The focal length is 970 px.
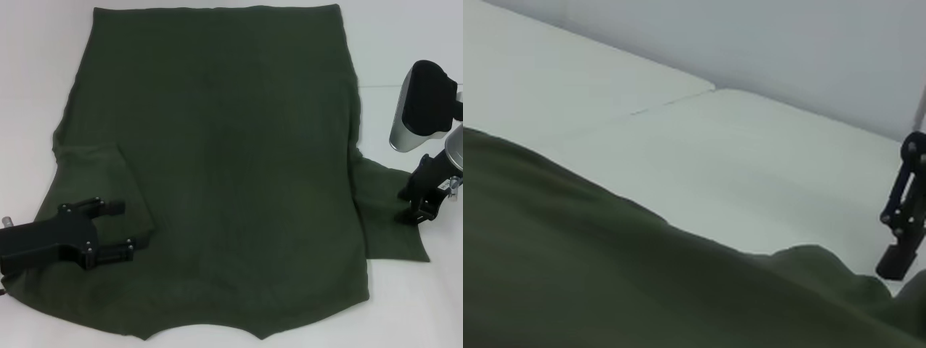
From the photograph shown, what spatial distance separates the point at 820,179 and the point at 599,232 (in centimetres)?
23.6

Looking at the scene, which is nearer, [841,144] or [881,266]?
[881,266]

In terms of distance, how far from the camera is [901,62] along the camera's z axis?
0.87 meters

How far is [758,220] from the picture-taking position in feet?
2.04

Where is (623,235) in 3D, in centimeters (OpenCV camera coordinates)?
(-3.9, 3.4, 53.9)

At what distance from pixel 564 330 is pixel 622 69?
1.599ft

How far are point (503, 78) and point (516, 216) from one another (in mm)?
270

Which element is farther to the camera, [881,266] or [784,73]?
[784,73]

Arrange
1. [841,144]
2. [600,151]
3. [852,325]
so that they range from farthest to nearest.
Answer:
[841,144] → [600,151] → [852,325]

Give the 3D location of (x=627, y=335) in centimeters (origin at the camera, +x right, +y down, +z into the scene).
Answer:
(-3.1, 7.5, 45.0)

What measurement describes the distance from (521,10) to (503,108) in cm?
32.9

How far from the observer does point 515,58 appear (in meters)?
0.85

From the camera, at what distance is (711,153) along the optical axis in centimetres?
72.7

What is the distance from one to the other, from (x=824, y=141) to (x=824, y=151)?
31 mm

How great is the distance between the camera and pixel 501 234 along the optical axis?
0.52m

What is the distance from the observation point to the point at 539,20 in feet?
3.32

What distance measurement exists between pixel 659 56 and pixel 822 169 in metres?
0.28

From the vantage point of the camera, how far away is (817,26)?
89.2 centimetres

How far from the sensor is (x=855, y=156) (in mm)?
799

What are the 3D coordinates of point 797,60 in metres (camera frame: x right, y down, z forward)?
(0.094, -0.105, 0.906)

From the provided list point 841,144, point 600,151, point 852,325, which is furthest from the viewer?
point 841,144

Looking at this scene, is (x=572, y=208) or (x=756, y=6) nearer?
(x=572, y=208)

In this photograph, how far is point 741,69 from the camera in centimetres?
93.1
